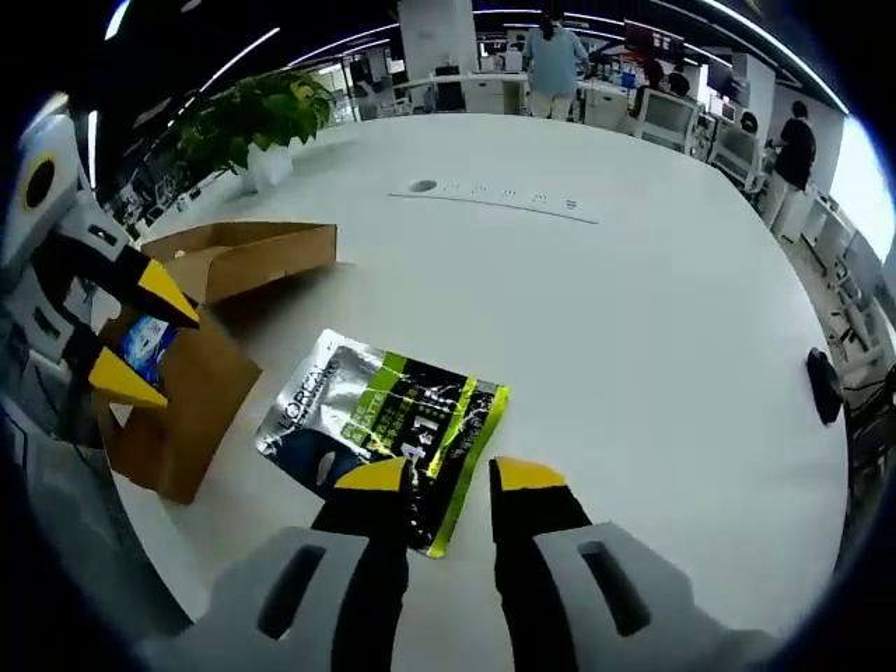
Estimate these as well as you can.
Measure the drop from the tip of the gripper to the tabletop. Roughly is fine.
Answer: About 5 centimeters
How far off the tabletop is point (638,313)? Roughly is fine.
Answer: About 0 centimeters
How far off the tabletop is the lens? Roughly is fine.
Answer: About 18 centimeters
